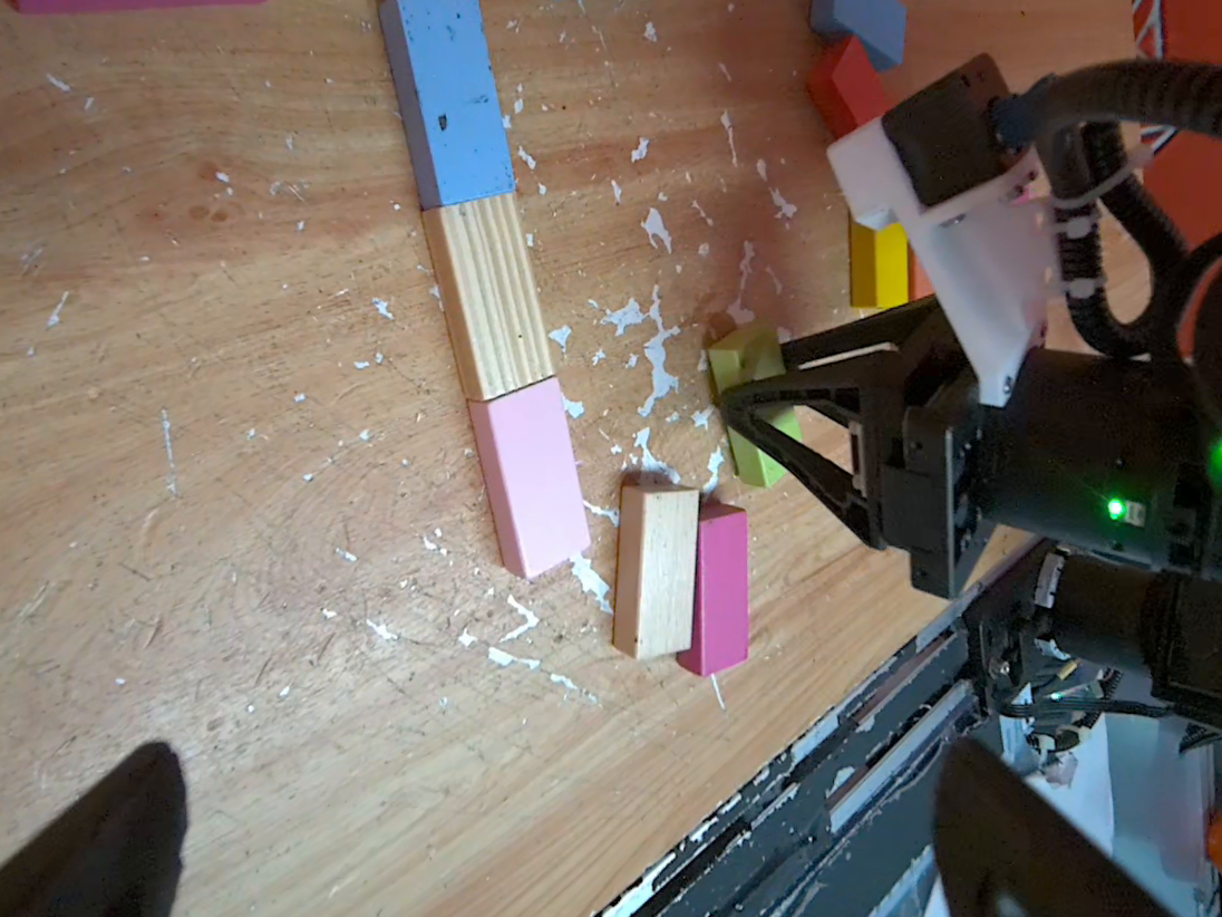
Wider than 5.4 centimetres? I mean the pale pink block at 529,479.

no

Let me know the length of the pale pink block at 529,479. No need to be exact.

6 centimetres

the depth at the pale pink block at 529,479? No need to be exact.

25 centimetres

In this picture, how far from the camera is the blue block at 447,95? No need to be exact.

23 centimetres

